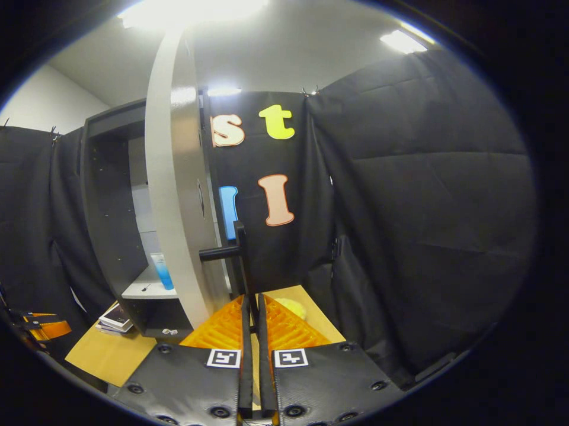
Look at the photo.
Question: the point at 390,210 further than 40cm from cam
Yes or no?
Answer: yes

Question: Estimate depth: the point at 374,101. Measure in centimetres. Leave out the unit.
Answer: 59.2

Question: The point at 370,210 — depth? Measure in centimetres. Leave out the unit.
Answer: 75.3

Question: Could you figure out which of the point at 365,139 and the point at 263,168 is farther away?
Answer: point at 263,168

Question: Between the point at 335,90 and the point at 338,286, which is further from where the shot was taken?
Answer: point at 338,286

